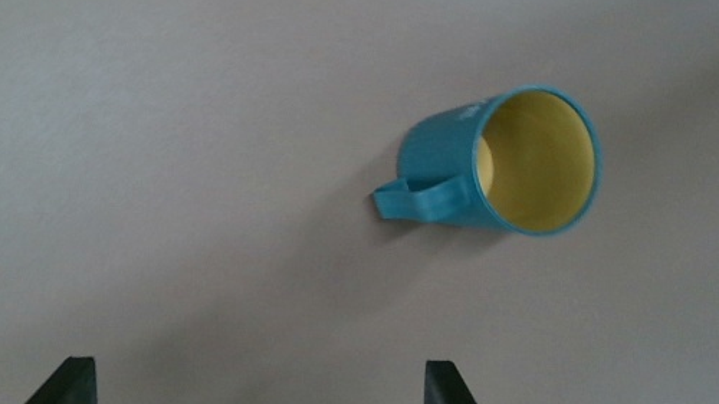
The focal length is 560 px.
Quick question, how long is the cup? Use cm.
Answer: 11.6 centimeters
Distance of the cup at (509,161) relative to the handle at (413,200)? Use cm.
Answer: 8.7 centimeters
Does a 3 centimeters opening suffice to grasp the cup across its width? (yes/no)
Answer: no
